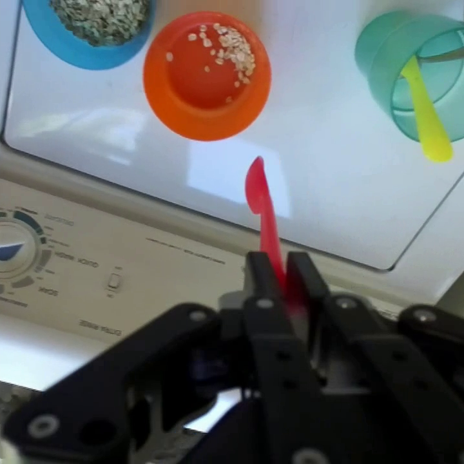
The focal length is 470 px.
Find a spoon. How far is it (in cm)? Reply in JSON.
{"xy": [269, 223], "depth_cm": 18.6}
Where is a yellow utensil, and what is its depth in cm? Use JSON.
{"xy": [430, 133], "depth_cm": 35.7}
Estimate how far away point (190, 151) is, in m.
0.535
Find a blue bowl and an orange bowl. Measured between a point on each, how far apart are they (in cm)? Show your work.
Blue bowl: pixel (89, 58), depth ≈ 45.4 cm
Orange bowl: pixel (206, 129), depth ≈ 48.1 cm
Gap in the image plane ≈ 12.9 cm
Depth gap = 48.1 - 45.4 = 2.7 cm
Total distance = sqrt(gap in the image plane^2 + depth gap^2) = sqrt(12.9^2 + 2.7^2) = 13.2 cm
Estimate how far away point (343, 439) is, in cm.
7.6
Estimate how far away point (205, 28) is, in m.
0.455
